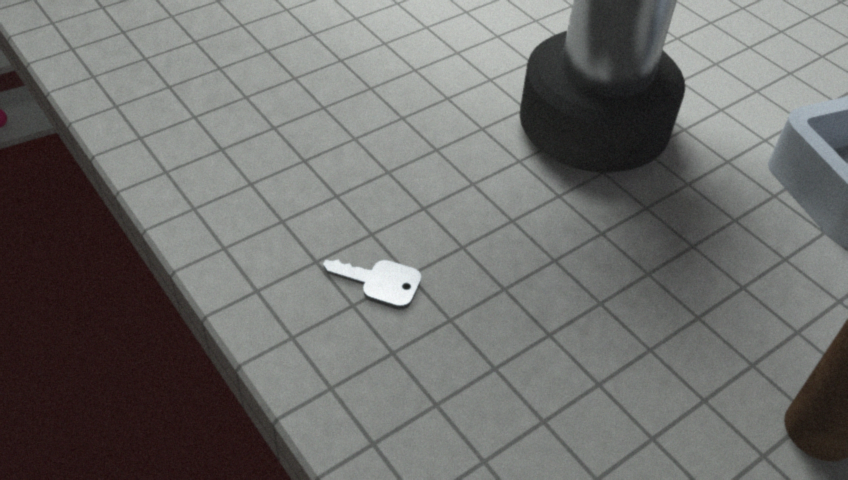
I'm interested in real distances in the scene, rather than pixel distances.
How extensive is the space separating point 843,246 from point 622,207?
3.74 inches

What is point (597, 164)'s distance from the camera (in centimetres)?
39.3

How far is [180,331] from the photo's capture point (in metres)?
1.41

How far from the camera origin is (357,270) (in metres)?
0.35

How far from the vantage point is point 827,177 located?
372mm

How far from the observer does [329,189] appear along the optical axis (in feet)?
1.27

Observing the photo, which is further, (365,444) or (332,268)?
(332,268)

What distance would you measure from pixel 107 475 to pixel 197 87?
0.97m

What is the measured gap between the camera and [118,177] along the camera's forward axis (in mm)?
385

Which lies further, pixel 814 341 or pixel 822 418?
pixel 814 341

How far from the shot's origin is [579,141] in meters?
0.39

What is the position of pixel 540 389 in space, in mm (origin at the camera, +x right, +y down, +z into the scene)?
(43, 55, 321)

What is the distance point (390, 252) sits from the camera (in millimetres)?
363

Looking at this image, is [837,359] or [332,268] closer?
[837,359]

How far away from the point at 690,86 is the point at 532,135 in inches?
3.98

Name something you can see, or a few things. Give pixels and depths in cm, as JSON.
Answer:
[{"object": "key", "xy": [381, 281], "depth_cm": 34.8}]

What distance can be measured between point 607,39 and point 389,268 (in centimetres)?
13.1

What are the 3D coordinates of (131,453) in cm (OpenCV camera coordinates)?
(-42.3, 30.9, 126.5)
